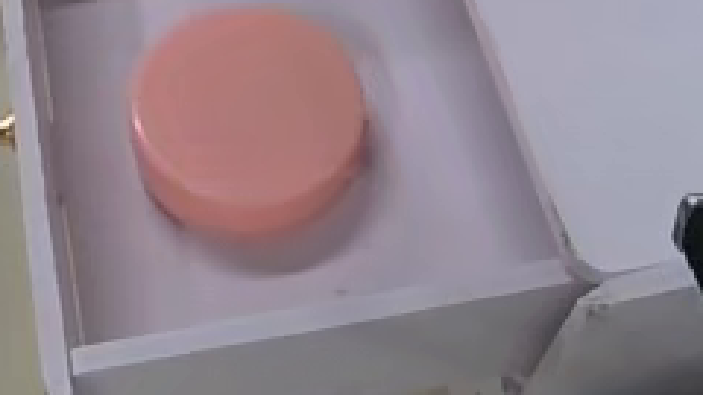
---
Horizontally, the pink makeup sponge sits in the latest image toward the left.
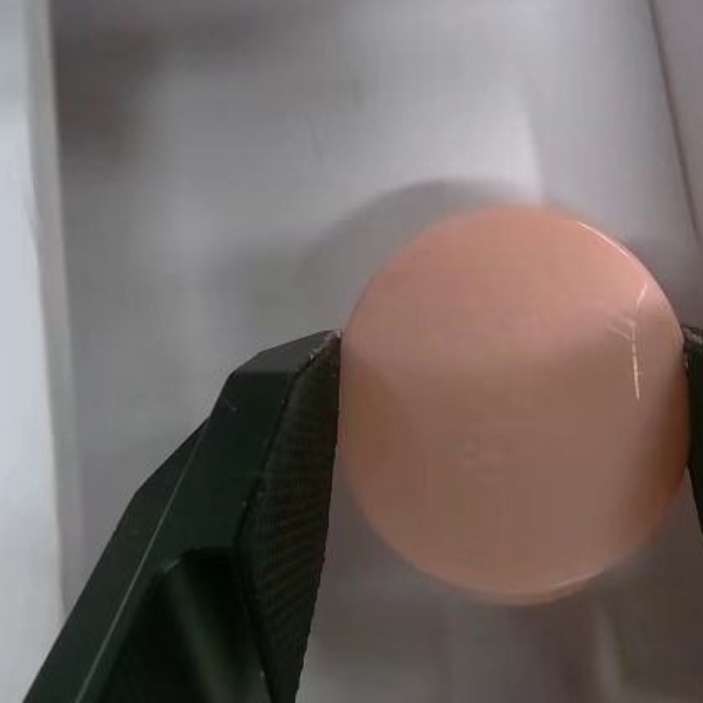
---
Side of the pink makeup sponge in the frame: right.
